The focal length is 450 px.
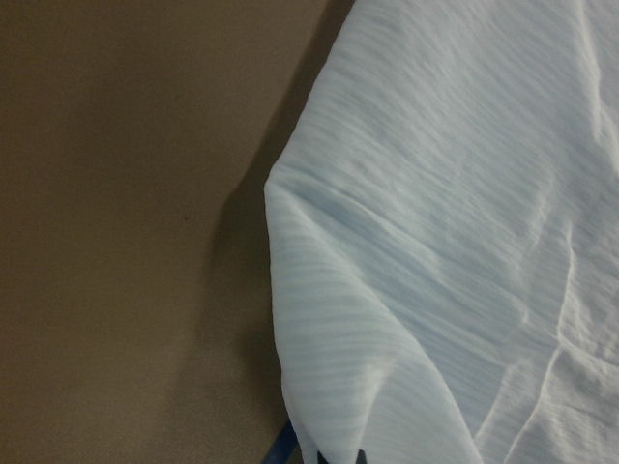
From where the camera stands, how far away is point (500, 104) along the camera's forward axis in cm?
20.0

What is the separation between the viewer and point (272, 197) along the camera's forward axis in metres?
0.169

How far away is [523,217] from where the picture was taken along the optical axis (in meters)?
0.212

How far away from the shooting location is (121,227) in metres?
0.163

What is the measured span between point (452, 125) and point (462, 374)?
11.3 centimetres

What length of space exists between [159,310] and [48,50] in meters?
0.097

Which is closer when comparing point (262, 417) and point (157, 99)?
point (157, 99)

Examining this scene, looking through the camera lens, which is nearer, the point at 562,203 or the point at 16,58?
the point at 16,58

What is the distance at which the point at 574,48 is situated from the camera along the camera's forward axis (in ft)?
0.687

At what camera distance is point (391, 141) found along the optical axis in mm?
186

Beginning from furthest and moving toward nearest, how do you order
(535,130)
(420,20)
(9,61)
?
1. (535,130)
2. (420,20)
3. (9,61)

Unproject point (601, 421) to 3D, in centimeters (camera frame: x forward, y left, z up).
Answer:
(24.4, -15.9, -10.2)

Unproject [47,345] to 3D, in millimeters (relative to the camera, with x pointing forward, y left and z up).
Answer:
(161, 94, -40)

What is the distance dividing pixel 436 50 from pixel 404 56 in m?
0.015

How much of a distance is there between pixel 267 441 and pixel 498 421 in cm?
11.3

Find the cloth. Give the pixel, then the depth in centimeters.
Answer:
[454,192], 19.8 centimeters

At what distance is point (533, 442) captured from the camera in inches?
9.01

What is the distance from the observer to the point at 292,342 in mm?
148
